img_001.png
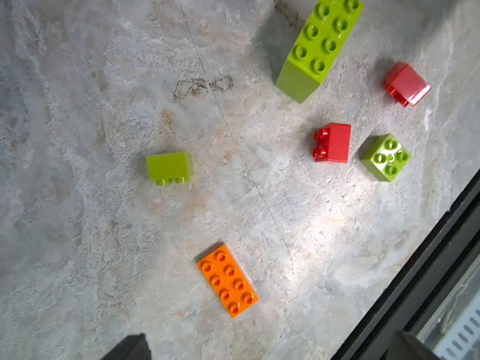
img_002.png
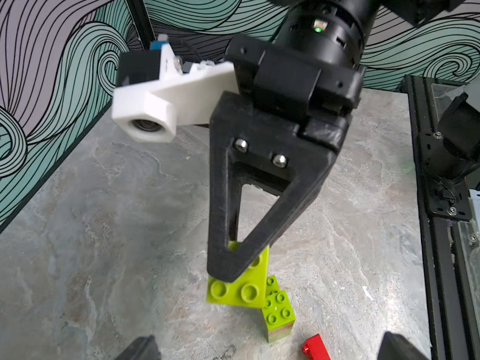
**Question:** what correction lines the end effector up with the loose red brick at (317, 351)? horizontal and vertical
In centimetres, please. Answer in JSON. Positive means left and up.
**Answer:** {"left_cm": -6.2, "up_cm": -20.8}

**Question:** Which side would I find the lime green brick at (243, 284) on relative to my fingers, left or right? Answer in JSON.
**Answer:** {"result": "left"}

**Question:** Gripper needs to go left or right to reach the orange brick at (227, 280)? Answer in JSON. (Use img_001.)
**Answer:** {"result": "left"}

